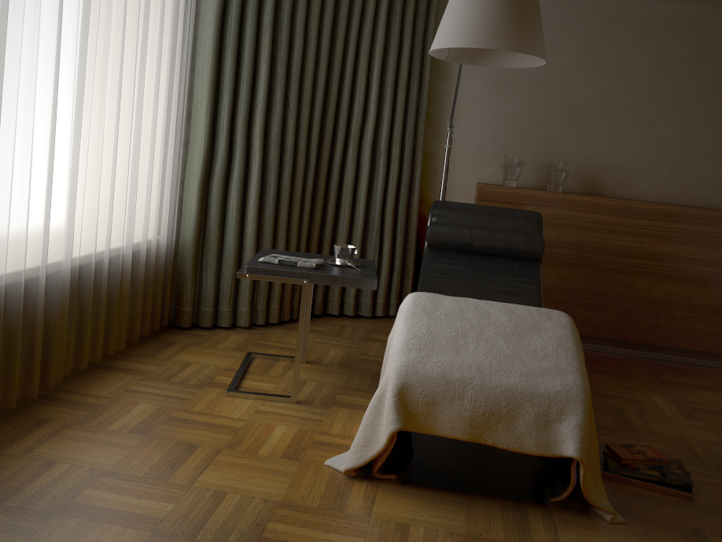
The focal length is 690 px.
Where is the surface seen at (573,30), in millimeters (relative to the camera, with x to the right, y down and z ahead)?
(1339, -1512, 4270)

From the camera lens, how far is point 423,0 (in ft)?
13.4

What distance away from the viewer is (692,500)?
7.56 feet

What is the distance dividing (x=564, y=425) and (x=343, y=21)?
2622 mm

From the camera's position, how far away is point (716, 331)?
4000 millimetres

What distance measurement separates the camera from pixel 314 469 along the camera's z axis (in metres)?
2.23

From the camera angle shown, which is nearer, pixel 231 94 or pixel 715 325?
pixel 231 94

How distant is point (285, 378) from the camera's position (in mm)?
3040

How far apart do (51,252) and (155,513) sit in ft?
3.47

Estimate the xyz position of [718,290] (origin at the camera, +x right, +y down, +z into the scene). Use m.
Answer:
(2.03, 0.11, 3.96)

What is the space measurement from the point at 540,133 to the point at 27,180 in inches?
125

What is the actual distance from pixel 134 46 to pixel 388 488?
195 cm

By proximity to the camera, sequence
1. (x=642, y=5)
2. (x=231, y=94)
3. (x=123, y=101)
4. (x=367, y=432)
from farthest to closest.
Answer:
1. (x=642, y=5)
2. (x=231, y=94)
3. (x=123, y=101)
4. (x=367, y=432)

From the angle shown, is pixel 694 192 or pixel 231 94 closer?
pixel 231 94

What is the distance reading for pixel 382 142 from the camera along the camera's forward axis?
4.12 meters

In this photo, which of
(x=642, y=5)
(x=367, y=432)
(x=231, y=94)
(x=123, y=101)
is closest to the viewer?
(x=367, y=432)

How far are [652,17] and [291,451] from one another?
11.5 ft

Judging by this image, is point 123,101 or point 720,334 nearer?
point 123,101

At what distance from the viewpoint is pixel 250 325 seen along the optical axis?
385cm

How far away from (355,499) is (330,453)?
0.31 metres

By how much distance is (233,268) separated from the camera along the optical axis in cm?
364

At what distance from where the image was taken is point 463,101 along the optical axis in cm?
443

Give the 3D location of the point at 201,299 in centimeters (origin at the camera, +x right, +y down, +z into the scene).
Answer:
(-83, 15, 363)
